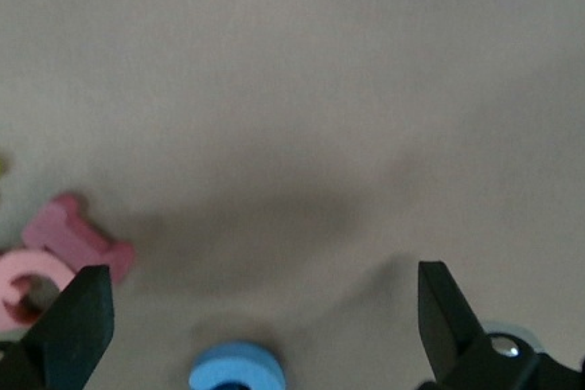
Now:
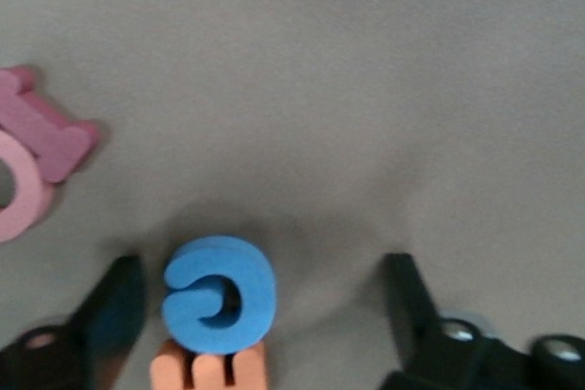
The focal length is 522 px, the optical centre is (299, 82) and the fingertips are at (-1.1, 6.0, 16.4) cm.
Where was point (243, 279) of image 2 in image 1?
[257, 386]
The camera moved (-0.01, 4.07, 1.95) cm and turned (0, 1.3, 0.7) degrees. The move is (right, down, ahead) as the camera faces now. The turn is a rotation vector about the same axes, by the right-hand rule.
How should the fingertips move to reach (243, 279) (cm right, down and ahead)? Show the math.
Same point in image 1: (257, 386)
Lens distortion: small
Corrected for the turn = (257, 386) rotated by (0, -1.3, -0.7) degrees = (249, 387)
Parallax in y = 387 - 279 = 108 px
Pixels from centre = 387 - 82 = 305 px
Depth = (focal length * move down - pixels from centre * move ahead) / parallax = (522 * 4.07 - 305 * 1.95) / 108 = (2124.54 - 594.75) / 108 = 1529.79 / 108 = 14.2 cm
Right of the camera = (x - centre x) * depth / focal length = (243 - 299) * 14.2 / 522 = -1.5 cm
Down from the camera = (y - centre y) * depth / focal length = (279 - 82) * 14.2 / 522 = 5.4 cm
From the fingertips = (right, down, depth) - fingertips = (-1.5, 5.4, 14.2) - (-1.1, 6.0, 16.4) = (-0.4, -0.6, -2.2) cm
Between the fingers? yes
